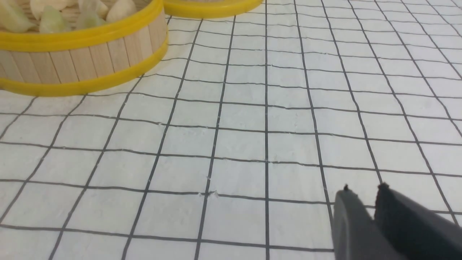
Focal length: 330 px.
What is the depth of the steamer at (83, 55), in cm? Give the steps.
Physical size ≈ 6.5 cm
Edge pixels: (78, 30), (91, 91)
Size in the image = √((91 - 78)² + (91 - 30)²) = 62 px
Depth = focal length × physical size / size in the image = 330 × 6.5 / 62 = 34.6 cm
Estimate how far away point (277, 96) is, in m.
0.36
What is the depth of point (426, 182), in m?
0.27
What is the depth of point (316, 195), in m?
0.26
